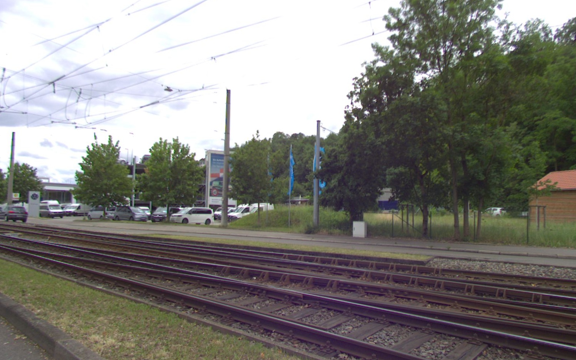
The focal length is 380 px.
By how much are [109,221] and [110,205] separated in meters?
2.60

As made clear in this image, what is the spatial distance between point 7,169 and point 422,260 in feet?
219

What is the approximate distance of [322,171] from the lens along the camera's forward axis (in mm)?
25852

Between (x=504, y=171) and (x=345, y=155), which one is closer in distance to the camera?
(x=504, y=171)

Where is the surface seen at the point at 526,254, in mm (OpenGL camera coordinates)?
(10181, -3065, -15931)

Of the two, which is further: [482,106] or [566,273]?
[482,106]

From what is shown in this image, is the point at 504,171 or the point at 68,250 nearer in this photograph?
the point at 68,250

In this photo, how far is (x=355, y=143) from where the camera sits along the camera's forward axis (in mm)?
21040

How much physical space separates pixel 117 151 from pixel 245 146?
21707 millimetres

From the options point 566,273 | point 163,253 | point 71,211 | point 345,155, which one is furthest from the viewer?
point 71,211

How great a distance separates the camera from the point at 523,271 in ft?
32.1

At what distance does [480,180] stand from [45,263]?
64.8 ft

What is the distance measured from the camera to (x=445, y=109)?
16.8 meters

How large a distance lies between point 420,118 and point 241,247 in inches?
390

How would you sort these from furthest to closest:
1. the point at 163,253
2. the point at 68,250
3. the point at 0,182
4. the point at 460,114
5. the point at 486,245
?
the point at 0,182
the point at 460,114
the point at 486,245
the point at 68,250
the point at 163,253

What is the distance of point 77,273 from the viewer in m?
9.28

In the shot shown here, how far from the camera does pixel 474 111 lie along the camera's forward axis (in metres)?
20.1

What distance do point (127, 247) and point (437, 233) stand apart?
53.9 ft

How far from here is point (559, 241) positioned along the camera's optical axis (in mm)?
18610

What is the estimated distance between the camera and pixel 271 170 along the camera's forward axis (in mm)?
31061

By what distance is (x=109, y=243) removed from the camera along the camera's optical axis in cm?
1804

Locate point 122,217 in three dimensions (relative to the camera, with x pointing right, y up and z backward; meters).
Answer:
(-20.23, -4.47, -47.84)

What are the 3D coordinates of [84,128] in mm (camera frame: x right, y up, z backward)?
(-11150, 2718, -21689)
